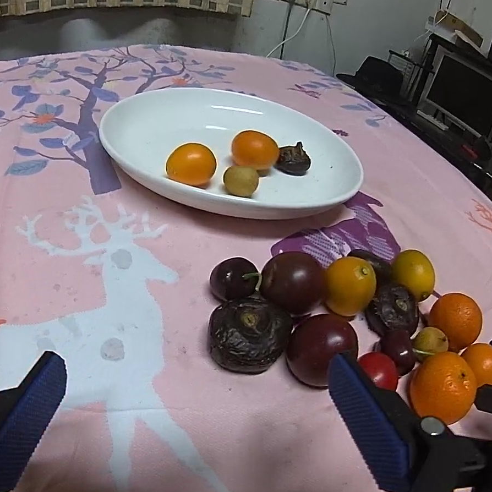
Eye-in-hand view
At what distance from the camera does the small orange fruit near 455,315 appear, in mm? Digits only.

178

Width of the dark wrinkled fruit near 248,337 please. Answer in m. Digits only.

0.042

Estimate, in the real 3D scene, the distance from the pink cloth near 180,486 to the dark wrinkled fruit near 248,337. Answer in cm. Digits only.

8.0

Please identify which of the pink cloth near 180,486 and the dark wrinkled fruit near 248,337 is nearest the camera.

pink cloth

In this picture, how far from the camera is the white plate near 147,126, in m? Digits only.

0.336

